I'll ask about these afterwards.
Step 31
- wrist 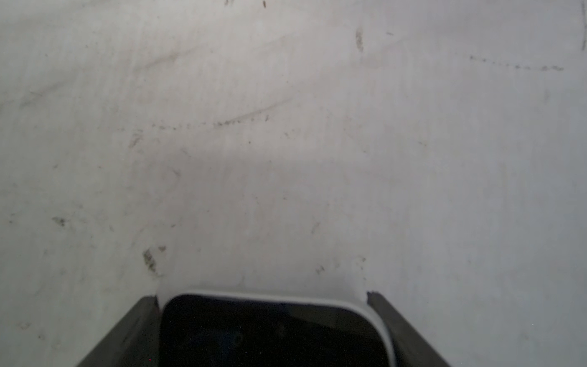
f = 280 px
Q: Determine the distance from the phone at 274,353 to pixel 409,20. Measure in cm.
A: 13.9
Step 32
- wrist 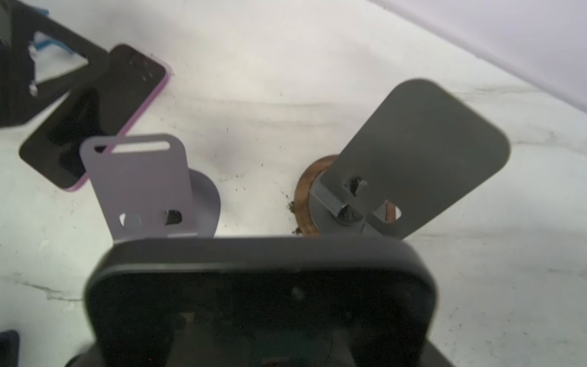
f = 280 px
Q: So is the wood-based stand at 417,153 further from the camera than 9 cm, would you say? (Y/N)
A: Y
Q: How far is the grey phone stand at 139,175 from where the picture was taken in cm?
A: 16.1
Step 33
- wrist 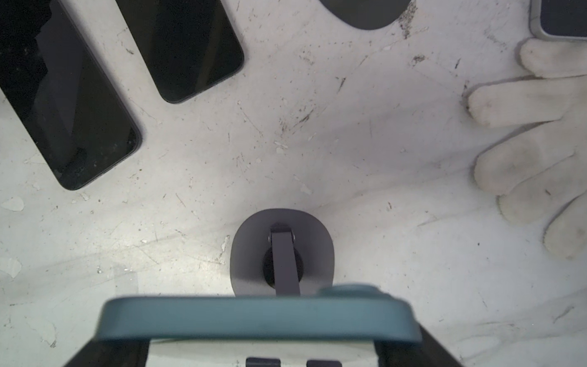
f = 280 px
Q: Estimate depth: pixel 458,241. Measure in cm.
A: 25.1
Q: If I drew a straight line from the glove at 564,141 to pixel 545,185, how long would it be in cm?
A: 3.5
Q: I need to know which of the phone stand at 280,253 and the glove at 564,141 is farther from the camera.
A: glove
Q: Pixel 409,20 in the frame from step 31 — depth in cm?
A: 13.1
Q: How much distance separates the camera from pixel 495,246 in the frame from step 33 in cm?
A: 25.5
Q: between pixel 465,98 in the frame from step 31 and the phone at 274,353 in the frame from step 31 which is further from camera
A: pixel 465,98 in the frame from step 31
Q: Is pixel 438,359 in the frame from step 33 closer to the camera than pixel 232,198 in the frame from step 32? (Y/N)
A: Y
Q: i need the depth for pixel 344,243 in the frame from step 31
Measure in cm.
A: 11.4
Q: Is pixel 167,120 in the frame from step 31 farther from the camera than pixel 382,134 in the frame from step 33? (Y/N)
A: N
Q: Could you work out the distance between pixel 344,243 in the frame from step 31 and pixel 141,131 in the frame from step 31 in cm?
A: 9.0
